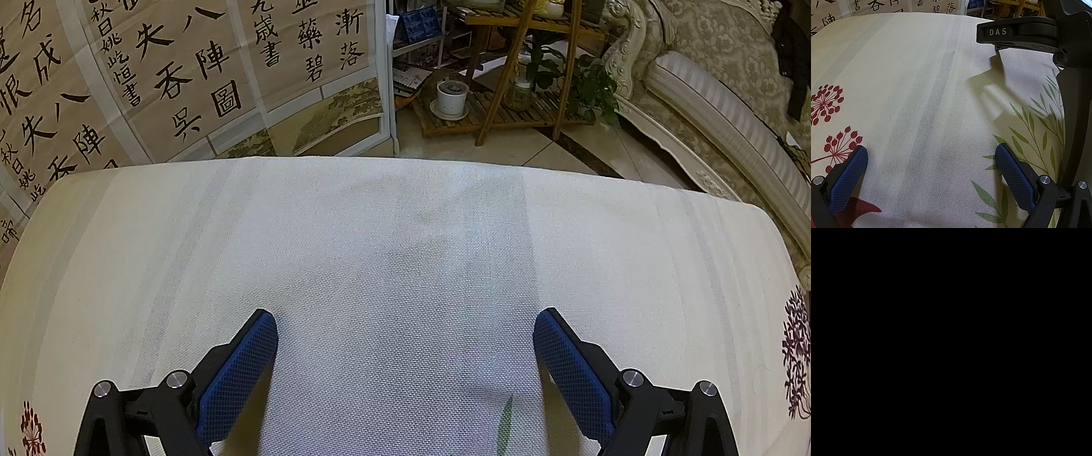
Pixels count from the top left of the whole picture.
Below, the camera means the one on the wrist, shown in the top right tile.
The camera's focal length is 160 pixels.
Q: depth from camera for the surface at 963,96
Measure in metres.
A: 0.146 m
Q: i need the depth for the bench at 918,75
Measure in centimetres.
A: 15.6 cm
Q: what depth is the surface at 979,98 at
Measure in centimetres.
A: 14.7 cm
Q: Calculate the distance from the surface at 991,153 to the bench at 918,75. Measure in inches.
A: 4.1 in
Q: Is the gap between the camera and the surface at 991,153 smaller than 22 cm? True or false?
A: true
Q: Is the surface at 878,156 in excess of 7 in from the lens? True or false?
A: false
